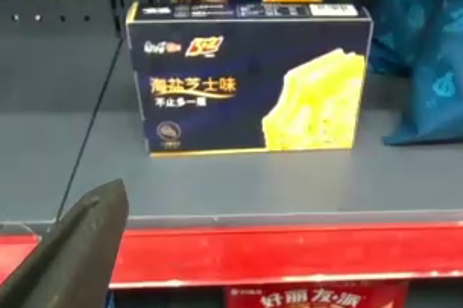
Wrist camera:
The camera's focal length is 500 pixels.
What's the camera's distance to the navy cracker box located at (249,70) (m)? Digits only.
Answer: 0.346
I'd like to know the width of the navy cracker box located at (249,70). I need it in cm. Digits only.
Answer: 10.9
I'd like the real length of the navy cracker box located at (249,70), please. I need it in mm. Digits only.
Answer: 164
